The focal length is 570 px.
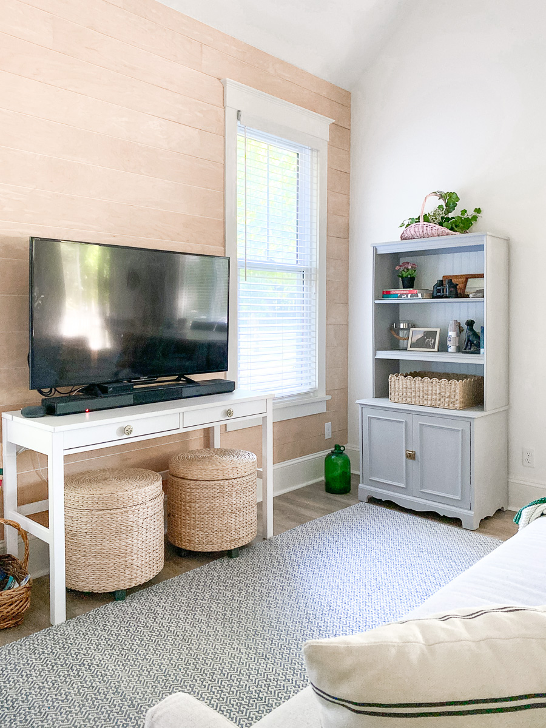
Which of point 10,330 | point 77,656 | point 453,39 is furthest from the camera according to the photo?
point 453,39

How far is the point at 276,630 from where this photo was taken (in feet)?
7.00

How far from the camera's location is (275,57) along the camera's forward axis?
11.7 ft

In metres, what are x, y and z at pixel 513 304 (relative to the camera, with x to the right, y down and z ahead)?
(1.45, -0.36, 3.44)

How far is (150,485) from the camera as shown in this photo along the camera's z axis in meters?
2.45

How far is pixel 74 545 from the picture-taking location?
7.56 feet

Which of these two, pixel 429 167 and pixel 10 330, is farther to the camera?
pixel 429 167

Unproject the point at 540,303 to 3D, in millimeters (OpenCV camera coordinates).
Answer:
(1563, -352, 3334)

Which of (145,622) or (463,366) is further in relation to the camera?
(463,366)

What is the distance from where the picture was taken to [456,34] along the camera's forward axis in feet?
11.8

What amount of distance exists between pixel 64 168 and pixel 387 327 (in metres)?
2.23

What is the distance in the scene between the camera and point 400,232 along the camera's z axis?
155 inches

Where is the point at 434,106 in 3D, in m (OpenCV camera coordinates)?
(1.05, -1.68, 3.72)

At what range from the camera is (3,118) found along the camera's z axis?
2.39 m

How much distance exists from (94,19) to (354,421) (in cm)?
299

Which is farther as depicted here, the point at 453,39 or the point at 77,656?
the point at 453,39

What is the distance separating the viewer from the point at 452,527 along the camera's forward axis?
3.18 m

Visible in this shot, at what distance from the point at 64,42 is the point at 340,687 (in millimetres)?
2827

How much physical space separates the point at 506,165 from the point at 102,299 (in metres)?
2.49

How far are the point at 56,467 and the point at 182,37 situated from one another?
234 centimetres

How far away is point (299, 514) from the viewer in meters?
3.39

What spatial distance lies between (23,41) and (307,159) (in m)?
1.95

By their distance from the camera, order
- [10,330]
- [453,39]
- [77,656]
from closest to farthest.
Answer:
[77,656] → [10,330] → [453,39]
